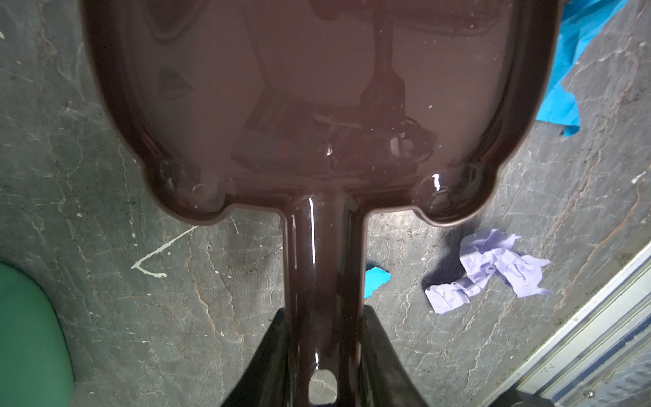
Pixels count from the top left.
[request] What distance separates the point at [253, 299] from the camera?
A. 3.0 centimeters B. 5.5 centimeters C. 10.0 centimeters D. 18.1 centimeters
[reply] D. 18.1 centimeters
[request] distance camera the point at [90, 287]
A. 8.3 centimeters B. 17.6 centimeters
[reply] B. 17.6 centimeters
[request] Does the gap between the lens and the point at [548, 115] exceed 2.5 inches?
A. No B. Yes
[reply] B. Yes
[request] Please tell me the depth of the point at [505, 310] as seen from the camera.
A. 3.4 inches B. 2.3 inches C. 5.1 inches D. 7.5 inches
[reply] D. 7.5 inches
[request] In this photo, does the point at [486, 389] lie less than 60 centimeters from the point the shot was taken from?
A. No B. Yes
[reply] B. Yes
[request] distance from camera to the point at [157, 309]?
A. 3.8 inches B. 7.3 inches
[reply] B. 7.3 inches
